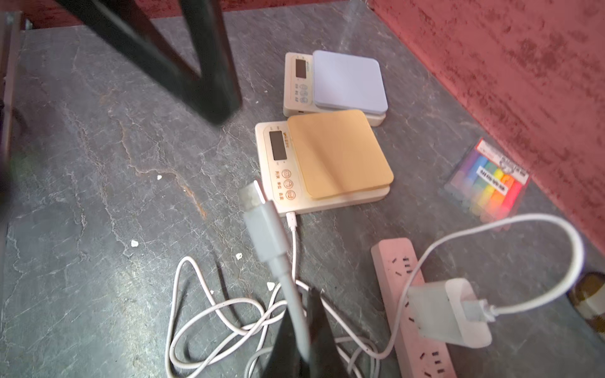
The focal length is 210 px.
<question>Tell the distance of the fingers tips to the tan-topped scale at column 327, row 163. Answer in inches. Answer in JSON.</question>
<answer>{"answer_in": 8.1}</answer>
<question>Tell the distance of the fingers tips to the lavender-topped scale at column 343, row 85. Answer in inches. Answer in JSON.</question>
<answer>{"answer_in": 13.3}</answer>
